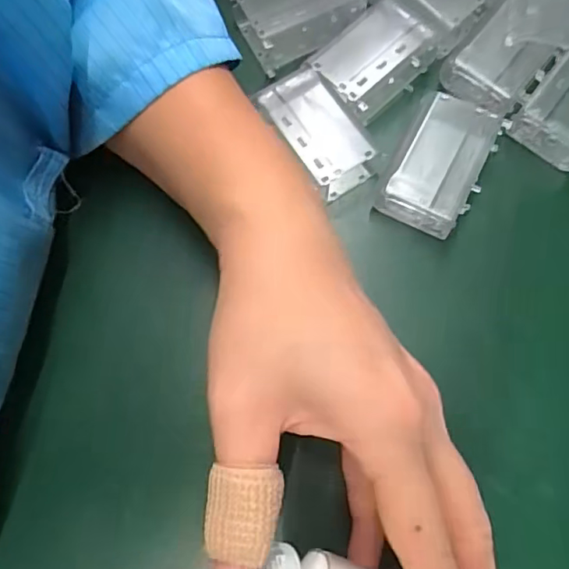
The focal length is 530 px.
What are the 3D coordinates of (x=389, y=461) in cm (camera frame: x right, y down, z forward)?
(2.9, 5.0, 14.6)

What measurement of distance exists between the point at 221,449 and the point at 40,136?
5.72 inches

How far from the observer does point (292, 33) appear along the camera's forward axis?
0.844 ft

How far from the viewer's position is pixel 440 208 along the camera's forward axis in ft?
0.726

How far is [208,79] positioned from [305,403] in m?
0.128

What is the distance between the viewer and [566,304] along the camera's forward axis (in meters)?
0.236

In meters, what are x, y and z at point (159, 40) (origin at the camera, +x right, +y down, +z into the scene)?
(-0.045, -0.089, 0.195)

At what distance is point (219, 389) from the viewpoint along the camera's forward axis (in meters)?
0.161

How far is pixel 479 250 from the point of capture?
0.805ft

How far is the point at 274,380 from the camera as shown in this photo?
0.511 feet

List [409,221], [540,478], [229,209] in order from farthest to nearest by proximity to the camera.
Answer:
[409,221], [540,478], [229,209]

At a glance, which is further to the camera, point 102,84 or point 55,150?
point 55,150

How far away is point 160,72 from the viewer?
194mm

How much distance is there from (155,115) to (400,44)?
0.397 feet

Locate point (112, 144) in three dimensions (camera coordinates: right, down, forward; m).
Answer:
(-0.076, -0.062, 0.236)

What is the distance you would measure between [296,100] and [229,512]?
6.81 inches

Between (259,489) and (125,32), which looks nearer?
(259,489)

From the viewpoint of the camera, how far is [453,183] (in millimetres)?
224

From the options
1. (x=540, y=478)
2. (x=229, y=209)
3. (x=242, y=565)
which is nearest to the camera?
(x=242, y=565)

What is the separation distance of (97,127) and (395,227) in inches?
5.36

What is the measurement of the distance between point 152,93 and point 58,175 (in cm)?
6.2

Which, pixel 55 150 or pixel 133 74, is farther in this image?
pixel 55 150

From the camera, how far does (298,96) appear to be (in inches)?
9.39
